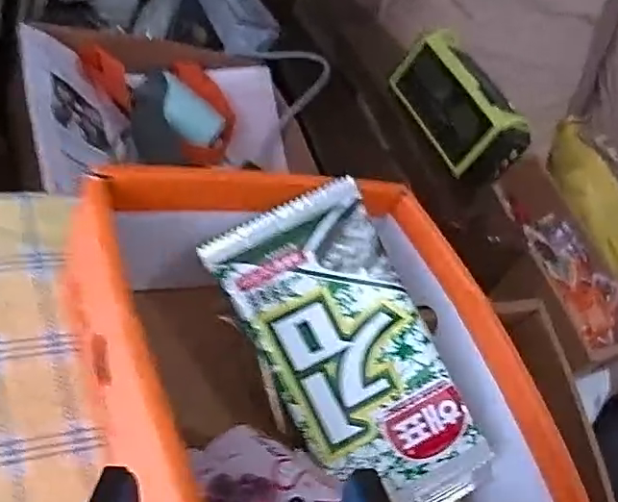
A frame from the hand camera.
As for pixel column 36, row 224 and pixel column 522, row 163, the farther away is pixel column 522, row 163.
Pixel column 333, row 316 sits 26 cm from the camera.
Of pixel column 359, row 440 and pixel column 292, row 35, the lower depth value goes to pixel column 359, row 440.
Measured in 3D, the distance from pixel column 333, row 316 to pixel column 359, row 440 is 6 cm.
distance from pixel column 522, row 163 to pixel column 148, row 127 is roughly 62 cm
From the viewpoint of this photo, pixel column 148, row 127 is 62 cm away.
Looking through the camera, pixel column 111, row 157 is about 59 cm away.
